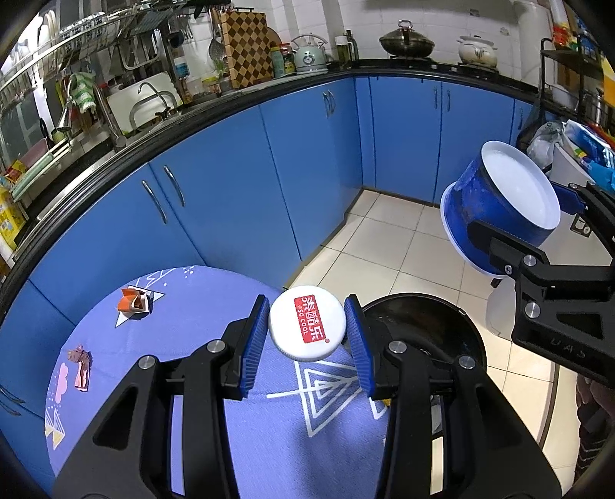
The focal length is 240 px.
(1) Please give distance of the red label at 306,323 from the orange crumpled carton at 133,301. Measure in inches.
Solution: 12.0 inches
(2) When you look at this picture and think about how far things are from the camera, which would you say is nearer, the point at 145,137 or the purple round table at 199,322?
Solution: the purple round table at 199,322
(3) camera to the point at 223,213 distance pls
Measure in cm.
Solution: 62.5 centimetres
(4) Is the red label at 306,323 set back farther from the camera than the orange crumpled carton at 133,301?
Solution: no
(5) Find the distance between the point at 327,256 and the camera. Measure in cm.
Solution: 113.4 centimetres
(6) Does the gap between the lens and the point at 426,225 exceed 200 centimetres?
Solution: no
